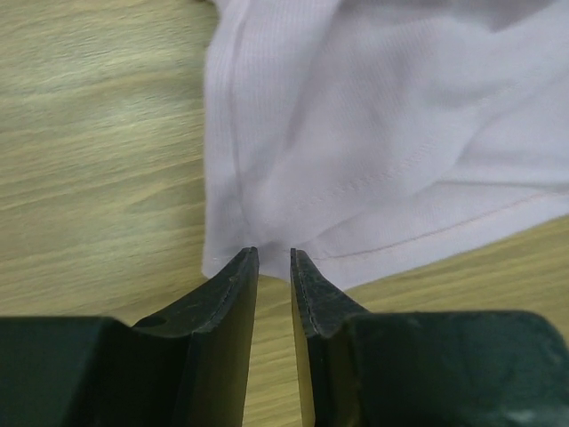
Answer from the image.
Q1. Please find the distance between the pink cloth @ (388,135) and the gripper's fingertips.
A) 74 mm B) 34 mm
A1. A)

